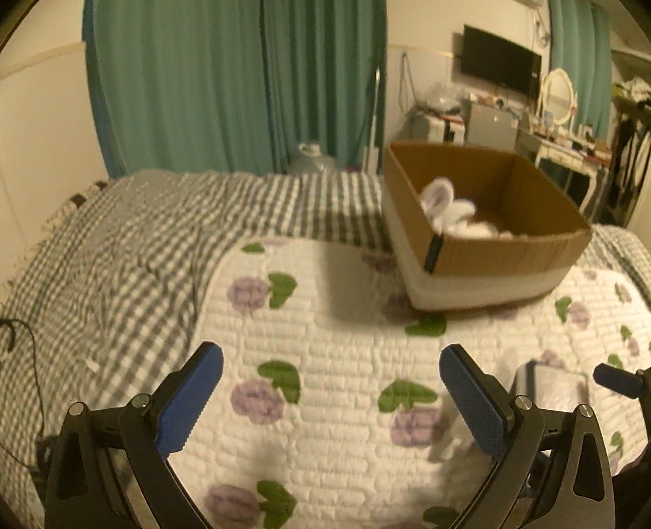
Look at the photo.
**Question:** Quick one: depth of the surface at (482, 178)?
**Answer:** Depth: 12.8 in.

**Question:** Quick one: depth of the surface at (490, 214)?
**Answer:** Depth: 14.1 in.

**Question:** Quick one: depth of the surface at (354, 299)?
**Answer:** Depth: 10.4 in.

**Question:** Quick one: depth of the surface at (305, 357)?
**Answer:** Depth: 8.8 in.

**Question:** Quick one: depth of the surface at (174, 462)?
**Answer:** Depth: 5.5 in.

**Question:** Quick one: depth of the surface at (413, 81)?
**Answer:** Depth: 60.8 in.

